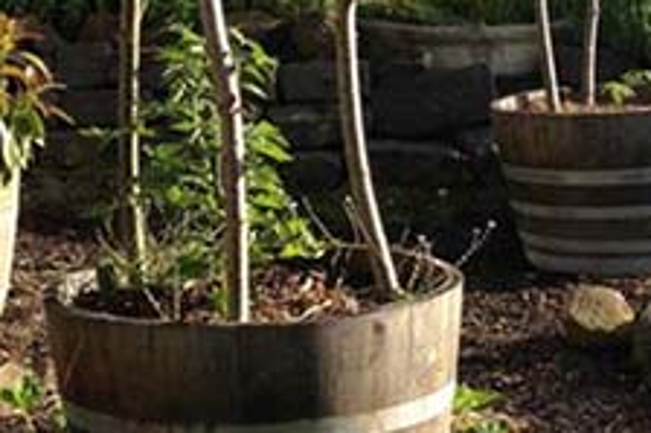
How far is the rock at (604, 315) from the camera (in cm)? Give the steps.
Edge pixels: (563, 314), (636, 314)
True size ≈ 17.7 cm
Size in the image = 636 - 563 = 73 px
Focal length ≈ 1910 px
Depth = focal length × true size / size in the image = 1910 × 17.7 / 73 = 463.1 cm
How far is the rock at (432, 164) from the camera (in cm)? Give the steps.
Edge pixels: (371, 163), (481, 167)
True size ≈ 35.3 cm
Size in the image = √((481 - 371)² + (167 - 163)²) = 110 px
Depth = focal length × true size / size in the image = 1910 × 35.3 / 110 = 612.9 cm
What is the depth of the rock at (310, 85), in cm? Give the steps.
Edge pixels: (276, 83), (337, 83)
True size ≈ 20.0 cm
Size in the image = 337 - 276 = 61 px
Depth = focal length × true size / size in the image = 1910 × 20.0 / 61 = 626.2 cm
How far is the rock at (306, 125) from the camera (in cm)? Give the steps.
Edge pixels: (275, 123), (339, 123)
True size ≈ 20.8 cm
Size in the image = 339 - 275 = 64 px
Depth = focal length × true size / size in the image = 1910 × 20.8 / 64 = 620.8 cm
